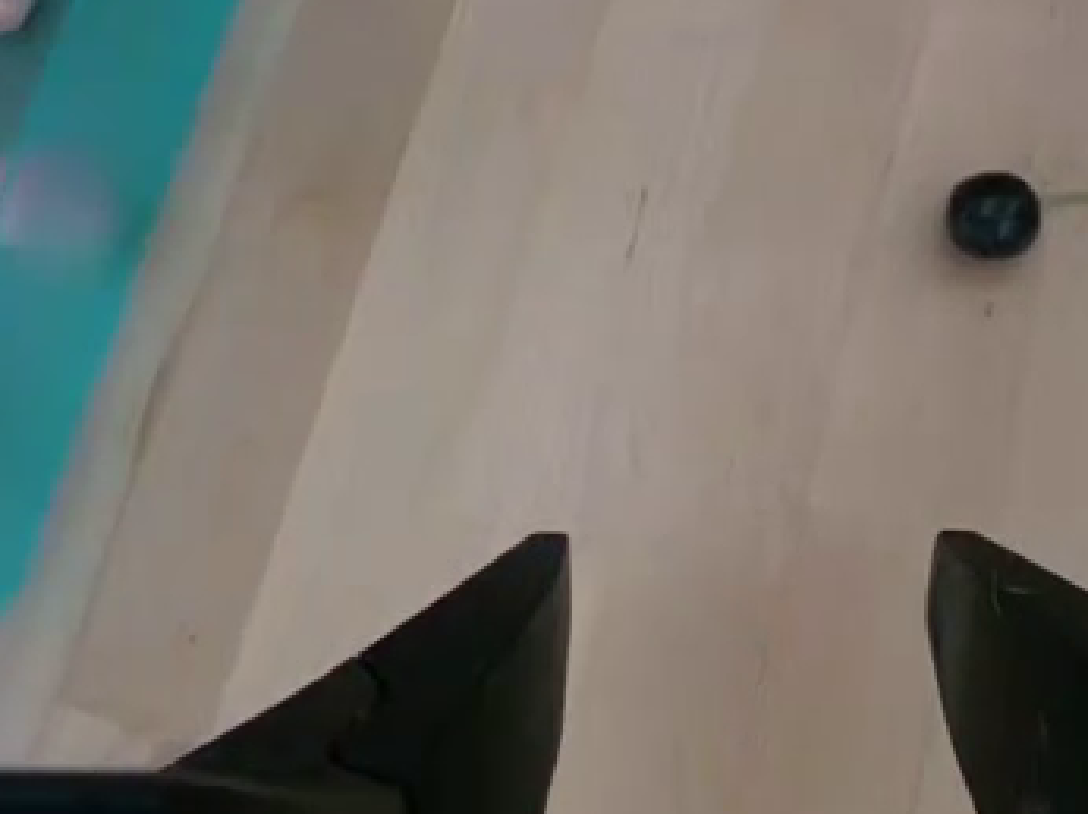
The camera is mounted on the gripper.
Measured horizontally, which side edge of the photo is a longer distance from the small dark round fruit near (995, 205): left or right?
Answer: left
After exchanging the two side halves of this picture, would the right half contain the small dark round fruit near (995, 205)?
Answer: no
